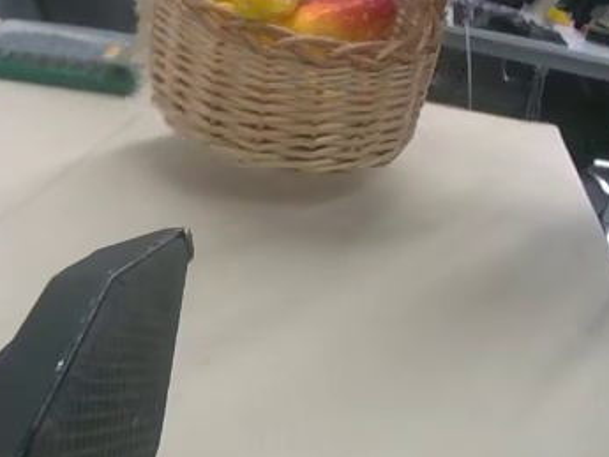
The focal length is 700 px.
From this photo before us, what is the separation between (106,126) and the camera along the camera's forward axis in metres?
0.512

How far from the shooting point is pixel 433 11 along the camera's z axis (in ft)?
1.414

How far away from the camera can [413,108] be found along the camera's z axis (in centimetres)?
46.2

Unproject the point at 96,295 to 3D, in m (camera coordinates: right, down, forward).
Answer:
(-0.021, 0.007, 0.074)

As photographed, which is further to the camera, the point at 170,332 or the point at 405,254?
the point at 405,254

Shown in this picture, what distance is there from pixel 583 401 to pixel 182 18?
302mm

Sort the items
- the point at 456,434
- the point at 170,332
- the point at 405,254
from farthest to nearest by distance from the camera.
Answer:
1. the point at 405,254
2. the point at 456,434
3. the point at 170,332

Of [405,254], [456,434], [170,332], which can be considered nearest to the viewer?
[170,332]

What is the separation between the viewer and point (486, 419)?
0.318 meters

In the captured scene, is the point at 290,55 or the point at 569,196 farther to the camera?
the point at 569,196

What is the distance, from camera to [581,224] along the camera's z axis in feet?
1.640

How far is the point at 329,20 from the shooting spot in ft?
1.572

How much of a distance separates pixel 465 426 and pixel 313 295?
105 mm

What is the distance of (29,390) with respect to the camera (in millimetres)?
62

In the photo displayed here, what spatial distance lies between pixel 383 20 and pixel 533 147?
232 mm

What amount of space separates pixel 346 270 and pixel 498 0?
0.212 m

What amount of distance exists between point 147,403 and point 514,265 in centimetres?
38.6

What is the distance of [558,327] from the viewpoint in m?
0.388

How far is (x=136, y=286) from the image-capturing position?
8.2 centimetres

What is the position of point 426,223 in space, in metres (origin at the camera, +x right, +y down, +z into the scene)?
(0.081, -0.004, 0.458)

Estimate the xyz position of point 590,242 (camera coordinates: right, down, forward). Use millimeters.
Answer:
(202, 10, 480)
